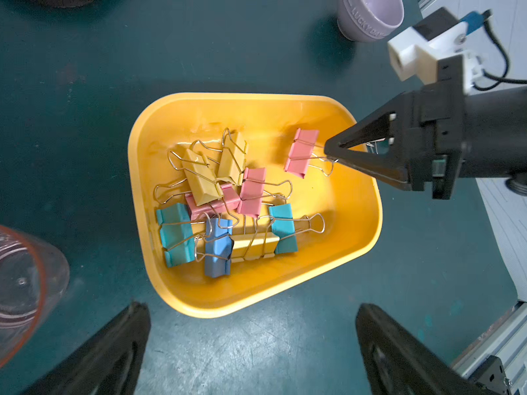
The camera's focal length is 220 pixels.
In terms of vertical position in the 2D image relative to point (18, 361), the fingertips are further up.
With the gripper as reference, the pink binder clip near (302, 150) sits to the right.
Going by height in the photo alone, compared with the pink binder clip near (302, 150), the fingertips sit lower.
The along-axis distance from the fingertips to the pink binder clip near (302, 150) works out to 194 millimeters.
